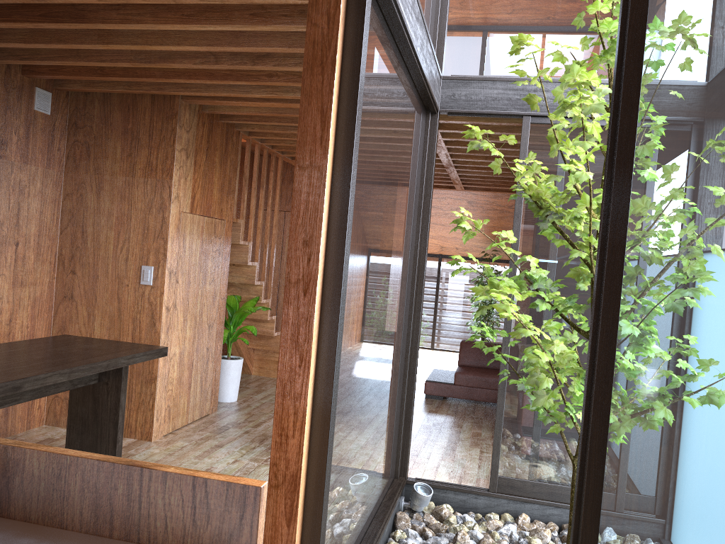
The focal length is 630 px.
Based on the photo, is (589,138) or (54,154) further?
(54,154)

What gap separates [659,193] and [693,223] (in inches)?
4.6

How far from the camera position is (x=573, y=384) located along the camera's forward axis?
101 inches

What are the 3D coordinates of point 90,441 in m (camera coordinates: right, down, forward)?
(-1.65, 0.97, 3.68)

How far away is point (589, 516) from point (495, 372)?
4.79 m

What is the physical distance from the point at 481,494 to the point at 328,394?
228 cm

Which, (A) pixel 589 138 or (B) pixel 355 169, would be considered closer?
(B) pixel 355 169

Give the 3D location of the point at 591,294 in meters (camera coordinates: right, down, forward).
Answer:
(0.94, 0.08, 2.71)

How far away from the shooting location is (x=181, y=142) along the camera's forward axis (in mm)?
4230

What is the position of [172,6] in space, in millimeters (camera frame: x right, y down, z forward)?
(-886, -1188, 2774)

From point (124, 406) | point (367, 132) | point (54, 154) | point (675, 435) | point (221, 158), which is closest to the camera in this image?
point (675, 435)

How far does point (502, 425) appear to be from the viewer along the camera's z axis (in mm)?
3768

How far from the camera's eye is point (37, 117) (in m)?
4.05

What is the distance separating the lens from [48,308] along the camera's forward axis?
4309 mm

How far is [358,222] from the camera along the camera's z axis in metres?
2.31

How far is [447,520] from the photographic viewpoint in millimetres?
3620

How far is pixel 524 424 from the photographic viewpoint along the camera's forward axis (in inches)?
148

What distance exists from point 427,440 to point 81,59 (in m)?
3.47

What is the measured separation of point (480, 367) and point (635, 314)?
5053 millimetres

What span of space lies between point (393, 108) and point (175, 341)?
2495mm

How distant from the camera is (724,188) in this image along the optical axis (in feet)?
5.37

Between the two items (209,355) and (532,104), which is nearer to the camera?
(532,104)

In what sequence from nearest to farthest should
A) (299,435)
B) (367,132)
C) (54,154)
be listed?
(299,435) → (367,132) → (54,154)
